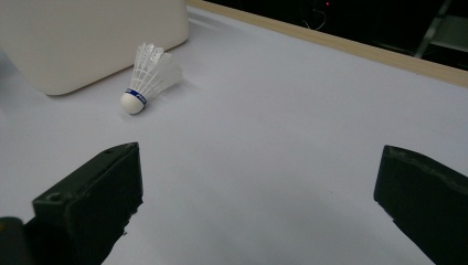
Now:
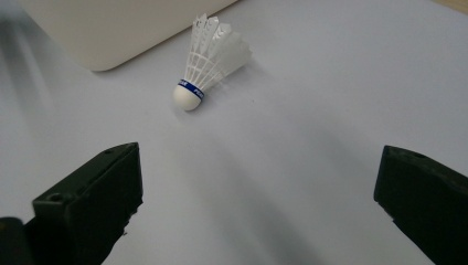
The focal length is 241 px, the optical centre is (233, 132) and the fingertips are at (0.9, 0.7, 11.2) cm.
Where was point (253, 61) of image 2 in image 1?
[185, 80]
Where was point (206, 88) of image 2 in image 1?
[148, 97]
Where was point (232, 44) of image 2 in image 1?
[165, 62]
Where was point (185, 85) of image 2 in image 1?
[130, 92]
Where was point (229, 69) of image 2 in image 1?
[165, 83]
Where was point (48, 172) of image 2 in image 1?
out of view
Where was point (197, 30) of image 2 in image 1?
[138, 54]
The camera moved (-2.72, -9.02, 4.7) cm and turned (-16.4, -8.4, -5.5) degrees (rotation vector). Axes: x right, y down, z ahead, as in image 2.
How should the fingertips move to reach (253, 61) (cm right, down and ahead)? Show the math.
In image 1: (185, 80)
Lens distortion: small
Without the rotation = (185, 80) rotated by (16.4, 8.4, 5.5) degrees = (227, -1)
Shift in y = -1 - 61 = -62 px
Pixels from centre = -1 - 132 = -133 px
Depth = (focal length * move down - pixels from centre * move ahead) / shift = (241 * (-9.02) - (-133) * 4.7) / (-62) = (-2173.82 - (-625.1)) / (-62) = -1548.72 / (-62) = 25.0 cm
Right of the camera = (x - centre x) * depth / focal length = (253 - 233) * 25.0 / 241 = 2.1 cm
Down from the camera = (y - centre y) * depth / focal length = (61 - 132) * 25.0 / 241 = -7.4 cm
From the fingertips = (right, down, depth) - fingertips = (2.1, -7.4, 25.0) - (0.9, 0.7, 11.2) = (1.2, -8.1, 13.8) cm
If I closed now, would that point be between the fingertips? no
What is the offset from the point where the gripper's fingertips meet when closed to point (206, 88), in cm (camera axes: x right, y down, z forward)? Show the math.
In image 1: (148, 97)
Lens distortion: small
Without the rotation = (148, 97) rotated by (16.4, 8.4, 5.5) degrees = (188, 17)
Shift in y = 17 - 88 = -71 px
Pixels from centre = 17 - 132 = -115 px
Depth = (focal length * move down - pixels from centre * move ahead) / shift = (241 * (-9.02) - (-115) * 4.7) / (-71) = (-2173.82 - (-540.5)) / (-71) = -1633.32 / (-71) = 23.0 cm
Right of the camera = (x - centre x) * depth / focal length = (206 - 233) * 23.0 / 241 = -2.6 cm
Down from the camera = (y - centre y) * depth / focal length = (88 - 132) * 23.0 / 241 = -4.2 cm
From the fingertips = (right, down, depth) - fingertips = (-2.6, -4.2, 23.0) - (0.9, 0.7, 11.2) = (-3.5, -4.9, 11.8) cm
If I closed now, would that point be between the fingertips? no
